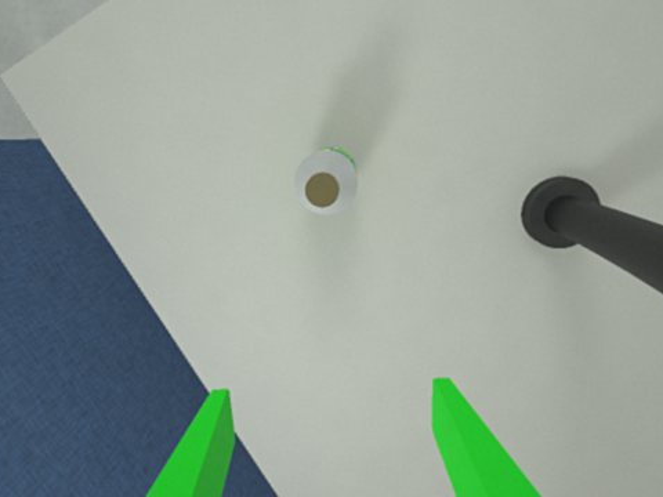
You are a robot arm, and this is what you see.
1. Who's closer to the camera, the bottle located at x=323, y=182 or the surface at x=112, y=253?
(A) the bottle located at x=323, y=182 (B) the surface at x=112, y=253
A
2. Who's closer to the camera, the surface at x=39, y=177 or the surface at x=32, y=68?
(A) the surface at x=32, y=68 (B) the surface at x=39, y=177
A
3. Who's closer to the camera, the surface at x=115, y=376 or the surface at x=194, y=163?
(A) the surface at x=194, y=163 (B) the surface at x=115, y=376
A
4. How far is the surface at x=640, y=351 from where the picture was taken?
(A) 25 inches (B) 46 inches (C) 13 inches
A
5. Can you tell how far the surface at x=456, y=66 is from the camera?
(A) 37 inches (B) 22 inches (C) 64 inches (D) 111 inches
B
